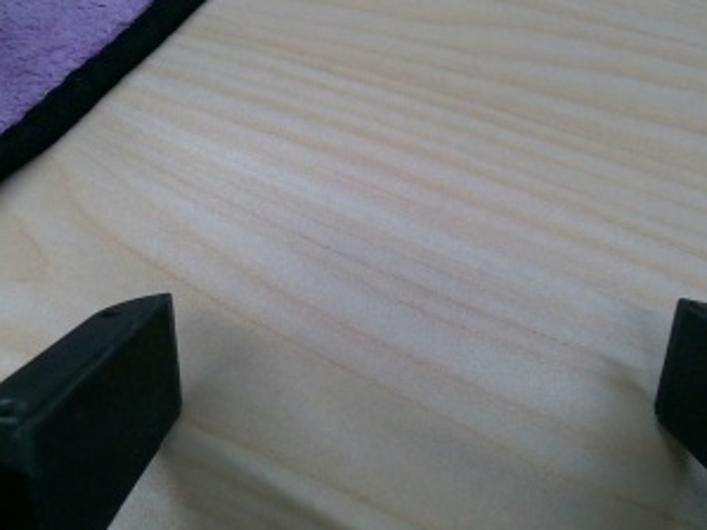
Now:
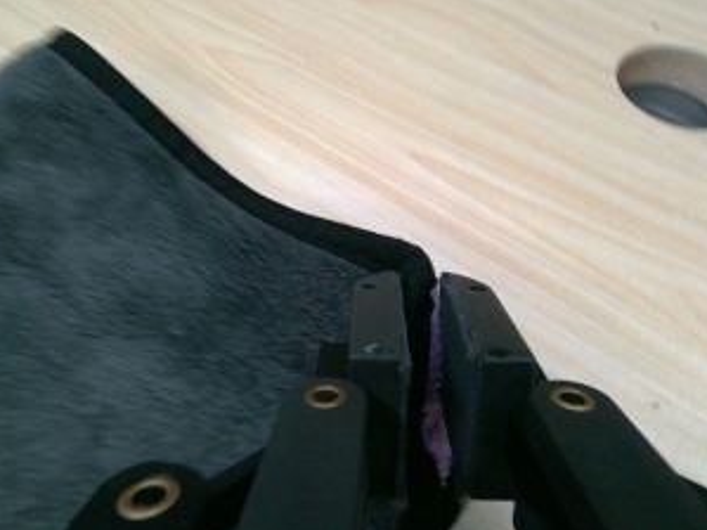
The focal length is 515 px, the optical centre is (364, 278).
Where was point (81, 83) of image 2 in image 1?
out of view
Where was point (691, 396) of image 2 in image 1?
out of view
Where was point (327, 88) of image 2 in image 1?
out of view
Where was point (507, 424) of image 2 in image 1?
on the gripper
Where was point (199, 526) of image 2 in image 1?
on the gripper
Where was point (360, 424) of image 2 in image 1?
on the gripper
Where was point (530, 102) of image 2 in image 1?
out of view
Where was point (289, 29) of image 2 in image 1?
out of view
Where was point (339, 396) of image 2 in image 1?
on the gripper
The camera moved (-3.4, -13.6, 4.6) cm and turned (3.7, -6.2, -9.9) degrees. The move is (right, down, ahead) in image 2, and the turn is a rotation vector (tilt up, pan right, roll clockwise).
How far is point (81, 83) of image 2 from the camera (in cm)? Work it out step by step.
Match in image 1: out of view, so can't triangulate
Estimated depth ≈ 16.1 cm
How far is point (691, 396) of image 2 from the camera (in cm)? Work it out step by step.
Match in image 1: out of view, so can't triangulate
Estimated depth ≈ 13.2 cm
